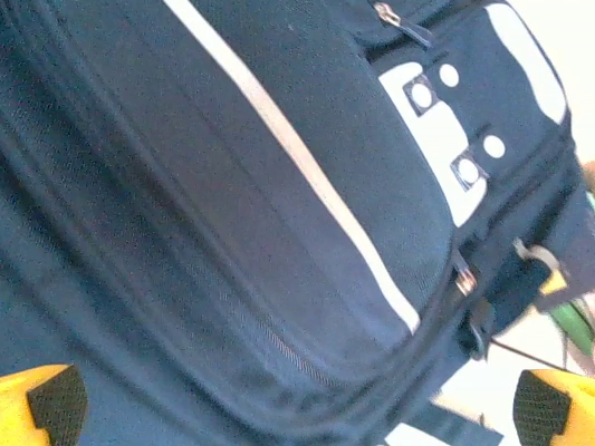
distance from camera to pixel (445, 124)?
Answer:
about 30.0 cm
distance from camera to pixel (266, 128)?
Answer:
about 18.9 cm
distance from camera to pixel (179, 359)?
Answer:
about 16.1 cm
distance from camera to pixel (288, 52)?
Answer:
about 21.5 cm
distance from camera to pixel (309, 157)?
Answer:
about 20.2 cm
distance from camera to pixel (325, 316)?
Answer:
about 18.8 cm
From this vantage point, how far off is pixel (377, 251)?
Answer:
about 21.4 cm
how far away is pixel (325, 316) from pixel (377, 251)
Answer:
about 4.6 cm
